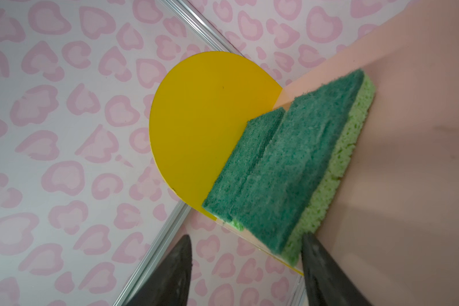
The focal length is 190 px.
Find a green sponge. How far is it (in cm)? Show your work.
Pixel: (260, 129)
Edges: (221, 219), (259, 116)
Size in pixels = sqrt((259 - 221)^2 + (219 - 116)^2) = 110 px
Physical size ≈ 11.7 cm
Distance = focal length * physical size / size in pixels = 190 * 11.7 / 110 = 20.2 cm
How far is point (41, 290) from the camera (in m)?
0.373
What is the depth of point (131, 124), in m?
0.465
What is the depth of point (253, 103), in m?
0.268
